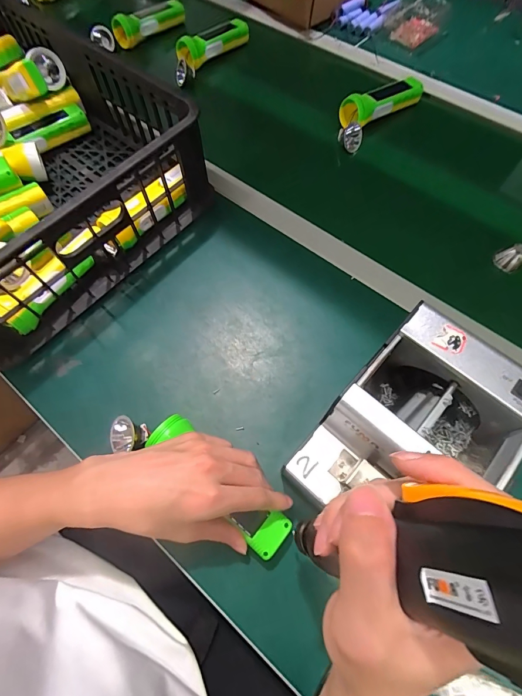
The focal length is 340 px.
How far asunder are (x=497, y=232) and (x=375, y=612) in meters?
0.680

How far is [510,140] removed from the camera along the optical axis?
65.5 centimetres

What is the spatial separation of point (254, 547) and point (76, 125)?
2.233 ft

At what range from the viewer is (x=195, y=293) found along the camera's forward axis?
0.471 meters

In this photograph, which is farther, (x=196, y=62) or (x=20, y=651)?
(x=196, y=62)

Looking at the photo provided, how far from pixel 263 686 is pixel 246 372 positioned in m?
0.328

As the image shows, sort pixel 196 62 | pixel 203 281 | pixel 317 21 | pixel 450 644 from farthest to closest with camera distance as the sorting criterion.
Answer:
pixel 317 21
pixel 196 62
pixel 203 281
pixel 450 644

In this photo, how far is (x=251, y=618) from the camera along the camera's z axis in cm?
32.4

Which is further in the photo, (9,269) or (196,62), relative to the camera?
(196,62)

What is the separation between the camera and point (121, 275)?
468 mm

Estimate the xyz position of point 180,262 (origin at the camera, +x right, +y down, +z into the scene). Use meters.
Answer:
(-0.115, -0.123, 0.490)

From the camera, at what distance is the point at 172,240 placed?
0.502 metres

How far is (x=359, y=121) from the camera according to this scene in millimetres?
583

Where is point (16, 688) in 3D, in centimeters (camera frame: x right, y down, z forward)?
(-17.7, 24.5, 24.6)

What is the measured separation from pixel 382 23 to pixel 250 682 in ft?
3.790

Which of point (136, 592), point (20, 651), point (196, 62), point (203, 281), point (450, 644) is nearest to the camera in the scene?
point (450, 644)

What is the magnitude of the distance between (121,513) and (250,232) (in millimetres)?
389

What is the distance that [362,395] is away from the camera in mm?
256

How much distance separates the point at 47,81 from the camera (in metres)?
0.562

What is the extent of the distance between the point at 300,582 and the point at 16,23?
92.6 centimetres

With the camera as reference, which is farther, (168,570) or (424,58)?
(424,58)

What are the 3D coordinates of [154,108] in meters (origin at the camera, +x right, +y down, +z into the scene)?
(-0.148, -0.334, 0.475)

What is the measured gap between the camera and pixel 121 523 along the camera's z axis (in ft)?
0.909
